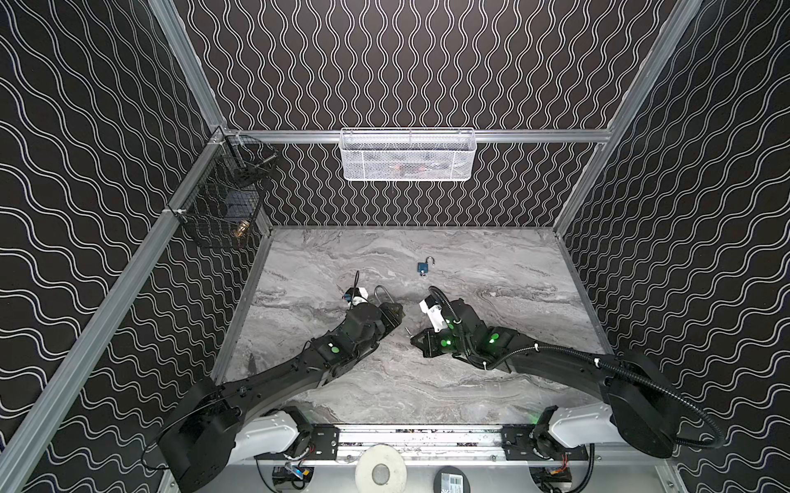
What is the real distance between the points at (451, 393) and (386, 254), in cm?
53.1
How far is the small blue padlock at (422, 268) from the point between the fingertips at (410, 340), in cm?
33.5
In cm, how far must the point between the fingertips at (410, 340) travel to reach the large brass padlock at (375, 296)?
28.1
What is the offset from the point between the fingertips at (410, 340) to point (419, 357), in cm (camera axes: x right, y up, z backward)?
2.9, -7.2, -8.8
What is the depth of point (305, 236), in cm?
120.7
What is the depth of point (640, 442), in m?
0.45
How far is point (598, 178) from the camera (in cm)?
103.9
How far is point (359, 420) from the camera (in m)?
0.80
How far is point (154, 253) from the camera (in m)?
0.65
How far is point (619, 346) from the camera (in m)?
0.94
